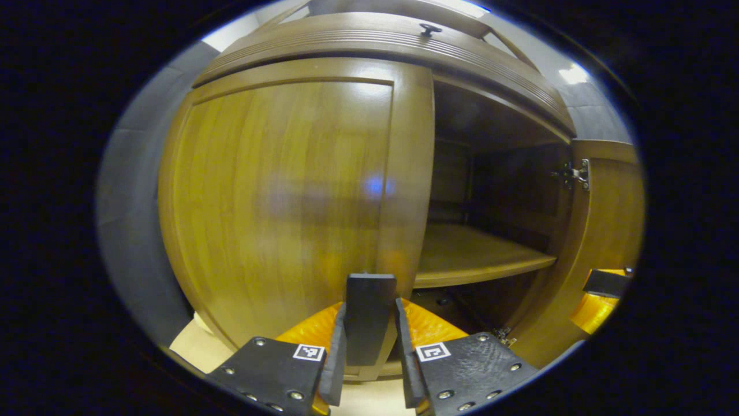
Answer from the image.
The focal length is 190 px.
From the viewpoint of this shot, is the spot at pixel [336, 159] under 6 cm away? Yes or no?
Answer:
no
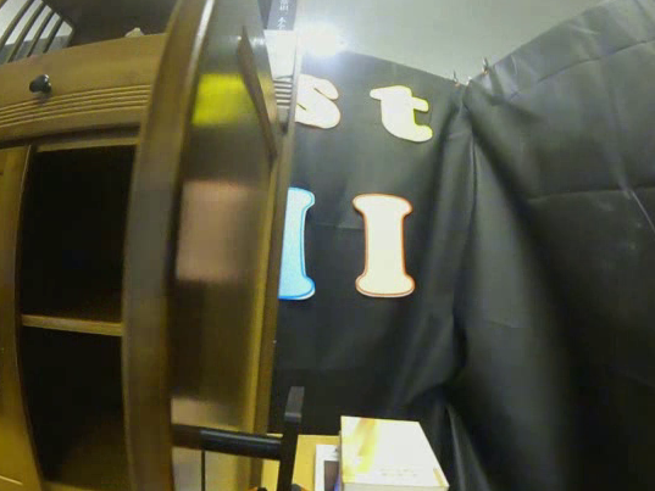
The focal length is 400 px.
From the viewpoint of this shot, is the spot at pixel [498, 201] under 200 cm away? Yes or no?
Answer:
yes
